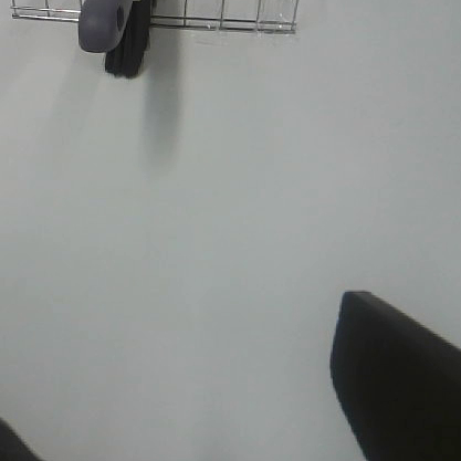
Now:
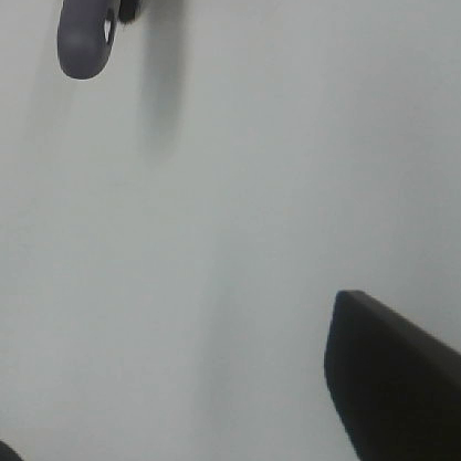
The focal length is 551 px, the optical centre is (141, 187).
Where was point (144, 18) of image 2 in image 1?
[145, 75]
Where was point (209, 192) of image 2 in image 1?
[205, 198]
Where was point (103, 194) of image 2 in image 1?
[108, 199]
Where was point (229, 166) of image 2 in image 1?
[222, 178]
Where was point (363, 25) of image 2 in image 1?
[330, 80]
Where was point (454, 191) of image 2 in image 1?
[428, 198]
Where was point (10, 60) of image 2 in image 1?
[30, 102]
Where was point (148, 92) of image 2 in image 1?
[149, 125]
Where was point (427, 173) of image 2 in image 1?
[401, 184]
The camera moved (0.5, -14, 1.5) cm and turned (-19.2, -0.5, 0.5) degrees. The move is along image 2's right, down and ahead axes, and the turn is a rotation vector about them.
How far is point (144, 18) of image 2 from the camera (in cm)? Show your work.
Match in image 1: (145, 75)
Lens distortion: small
Without the rotation = (145, 75) rotated by (19.2, 0.5, -0.5) degrees = (149, -140)
Shift in y = -140 - 18 = -158 px
Pixels from centre = -140 - 187 = -327 px
Depth = (focal length · move down - pixels from centre · move ahead) / shift = (551 · (-14) - (-327) · 1.5) / (-158) = (-7714 - (-490.5)) / (-158) = -7223.5 / (-158) = 45.7 cm
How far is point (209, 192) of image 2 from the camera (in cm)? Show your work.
Match in image 1: (205, 198)
Lens distortion: small
Without the rotation = (205, 198) rotated by (19.2, 0.5, -0.5) degrees = (213, 7)
Shift in y = 7 - 192 = -185 px
Pixels from centre = 7 - 187 = -180 px
Depth = (focal length · move down - pixels from centre · move ahead) / shift = (551 · (-14) - (-180) · 1.5) / (-185) = (-7714 - (-270)) / (-185) = -7444 / (-185) = 40.2 cm
